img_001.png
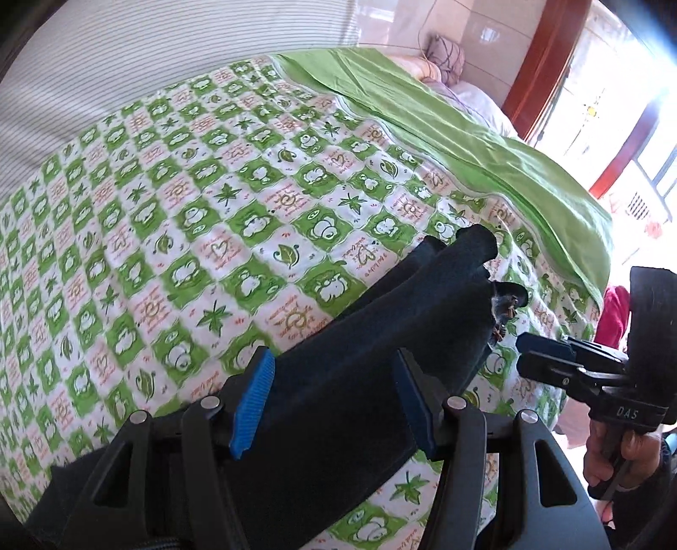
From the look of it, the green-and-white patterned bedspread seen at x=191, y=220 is 210 millimeters from the camera.
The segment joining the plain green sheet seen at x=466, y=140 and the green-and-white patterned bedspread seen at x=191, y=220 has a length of 384 millimeters.
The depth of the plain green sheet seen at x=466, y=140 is 315 millimeters.
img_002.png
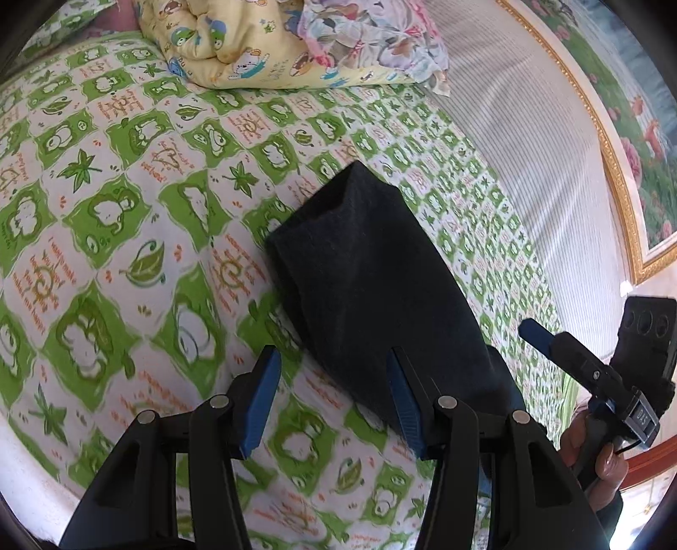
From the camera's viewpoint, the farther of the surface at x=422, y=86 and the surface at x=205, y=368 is the surface at x=422, y=86.
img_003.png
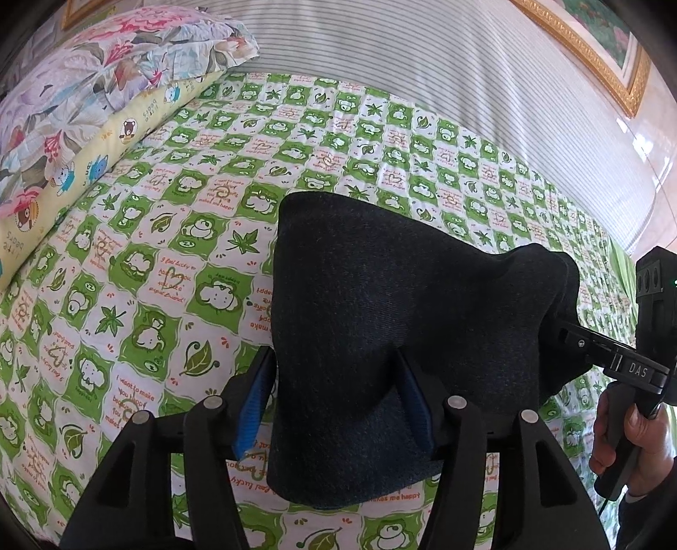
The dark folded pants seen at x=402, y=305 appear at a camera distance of 112 millimeters.
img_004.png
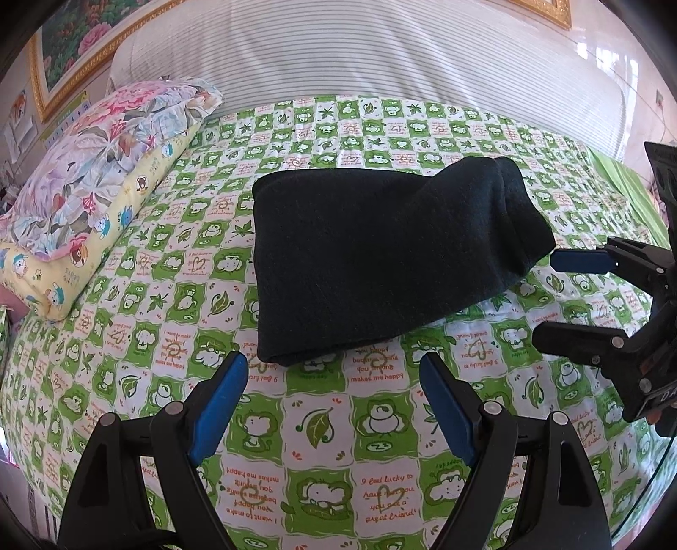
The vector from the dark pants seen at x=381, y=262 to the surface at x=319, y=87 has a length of 440 millimeters.
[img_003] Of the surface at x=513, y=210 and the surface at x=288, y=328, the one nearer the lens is the surface at x=288, y=328.
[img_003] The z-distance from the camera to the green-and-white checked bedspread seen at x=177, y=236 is 175 millimeters.
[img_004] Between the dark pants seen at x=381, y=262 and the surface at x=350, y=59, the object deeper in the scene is the surface at x=350, y=59.
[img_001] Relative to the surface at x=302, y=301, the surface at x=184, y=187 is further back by 41 millimeters.
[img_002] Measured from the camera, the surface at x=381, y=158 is 268 millimeters away.
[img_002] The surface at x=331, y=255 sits 132 millimeters from the camera.
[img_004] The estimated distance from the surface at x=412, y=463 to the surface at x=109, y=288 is 349 millimeters.
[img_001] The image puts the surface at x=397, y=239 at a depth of 220 millimeters.
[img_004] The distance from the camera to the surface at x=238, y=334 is 186 millimeters.
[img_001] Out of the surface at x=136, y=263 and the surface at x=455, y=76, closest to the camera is the surface at x=136, y=263.
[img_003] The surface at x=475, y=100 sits 307 millimeters from the camera.
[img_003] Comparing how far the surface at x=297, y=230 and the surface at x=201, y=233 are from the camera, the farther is the surface at x=201, y=233.
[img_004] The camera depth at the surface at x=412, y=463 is 122 millimeters.
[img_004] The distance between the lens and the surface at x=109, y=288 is 227 millimeters.
